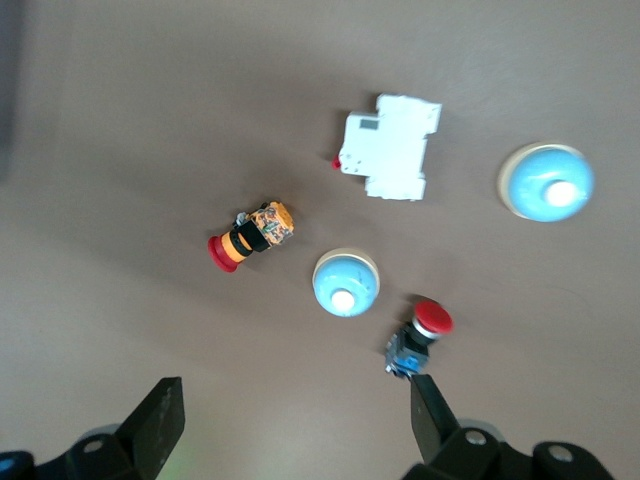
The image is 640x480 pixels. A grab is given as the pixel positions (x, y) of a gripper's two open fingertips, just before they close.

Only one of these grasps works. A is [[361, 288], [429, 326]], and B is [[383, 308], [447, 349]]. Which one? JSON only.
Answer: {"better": "B", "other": "finger_hits_object"}

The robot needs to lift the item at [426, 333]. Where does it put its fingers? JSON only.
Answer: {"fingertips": [[389, 321], [436, 344]]}

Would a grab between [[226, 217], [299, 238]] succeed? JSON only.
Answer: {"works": true}

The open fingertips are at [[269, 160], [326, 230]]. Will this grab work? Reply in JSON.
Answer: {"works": false, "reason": "misses"}

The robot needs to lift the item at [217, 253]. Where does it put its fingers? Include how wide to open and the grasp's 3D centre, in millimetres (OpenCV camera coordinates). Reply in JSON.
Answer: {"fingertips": [[234, 201], [271, 253]], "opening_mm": 60, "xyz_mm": [-64, -12, 362]}

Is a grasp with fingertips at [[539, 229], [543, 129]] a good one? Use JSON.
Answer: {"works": true}

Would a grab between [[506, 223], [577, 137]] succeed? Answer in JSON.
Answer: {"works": true}

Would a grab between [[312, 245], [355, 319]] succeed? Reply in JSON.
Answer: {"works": true}

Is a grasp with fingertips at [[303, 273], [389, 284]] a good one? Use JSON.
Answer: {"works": true}

